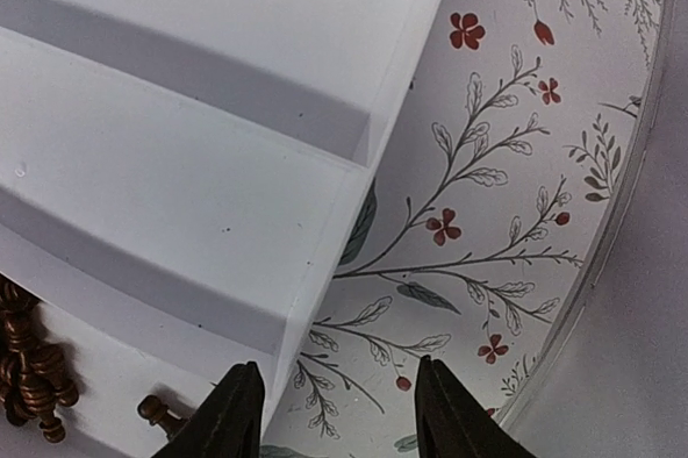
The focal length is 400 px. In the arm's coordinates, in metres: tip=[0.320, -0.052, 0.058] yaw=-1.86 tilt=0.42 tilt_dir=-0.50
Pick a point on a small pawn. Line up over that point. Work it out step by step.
Small pawn: pixel (150, 409)
Spot straight below the gripper: (324, 310)
Gap right in the picture ≈ -0.074 m
Gap up in the picture ≈ -0.043 m
Picture right, in the arm's axes = (cos(yaw), sin(yaw)) = (cos(-1.86), sin(-1.86)) = (-0.285, -0.958)
Picture up, in the arm's axes = (-sin(yaw), cos(yaw)) = (0.958, -0.285)
Move = gap right × picture right + gap up × picture up = -0.074 × (-0.285, -0.958) + (-0.043) × (0.958, -0.285) = (-0.020, 0.083) m
New position = tip + move = (0.320, -0.052) + (-0.020, 0.083) = (0.300, 0.031) m
Distance to move = √((-0.020)² + 0.083²) = 0.085 m
Lined up already (within 0.02 m)? 0.085 ≥ 0.02, so no
